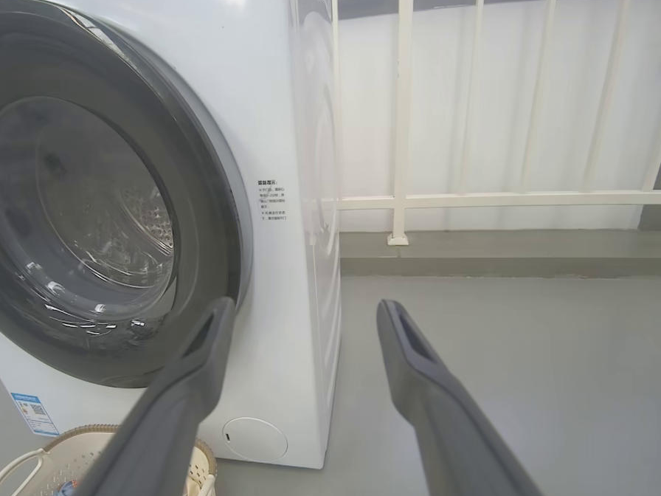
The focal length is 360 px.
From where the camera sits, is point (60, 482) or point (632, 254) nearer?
point (60, 482)

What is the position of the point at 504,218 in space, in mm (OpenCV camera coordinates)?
(609, -104, 1350)

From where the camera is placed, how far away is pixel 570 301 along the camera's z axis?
3.505 feet

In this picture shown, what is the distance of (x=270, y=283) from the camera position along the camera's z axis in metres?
0.44

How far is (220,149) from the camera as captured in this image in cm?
36.5

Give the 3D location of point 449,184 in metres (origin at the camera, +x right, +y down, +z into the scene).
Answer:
(0.397, -0.211, 1.277)

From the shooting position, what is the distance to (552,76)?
3.633 ft

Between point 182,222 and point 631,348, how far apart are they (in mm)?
1010

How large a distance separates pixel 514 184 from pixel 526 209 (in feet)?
0.42

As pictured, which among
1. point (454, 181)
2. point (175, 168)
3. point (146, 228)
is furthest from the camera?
point (454, 181)

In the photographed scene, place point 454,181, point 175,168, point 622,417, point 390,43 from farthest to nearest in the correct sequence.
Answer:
point 454,181 → point 390,43 → point 622,417 → point 175,168

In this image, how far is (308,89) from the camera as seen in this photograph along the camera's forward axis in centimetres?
41.0

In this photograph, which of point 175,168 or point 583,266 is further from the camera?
point 583,266

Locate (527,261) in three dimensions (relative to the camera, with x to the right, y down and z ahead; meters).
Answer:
(0.616, 0.045, 1.209)

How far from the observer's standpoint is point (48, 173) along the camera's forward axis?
0.46 metres

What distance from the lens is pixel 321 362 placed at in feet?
1.72

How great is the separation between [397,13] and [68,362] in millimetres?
1155

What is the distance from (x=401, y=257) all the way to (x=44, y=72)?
105.7 cm

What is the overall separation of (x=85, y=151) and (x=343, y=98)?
880 millimetres

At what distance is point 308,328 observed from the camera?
464 mm

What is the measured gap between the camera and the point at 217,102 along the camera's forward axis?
36.4 cm

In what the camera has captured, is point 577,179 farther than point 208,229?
Yes

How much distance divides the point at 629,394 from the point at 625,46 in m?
0.93
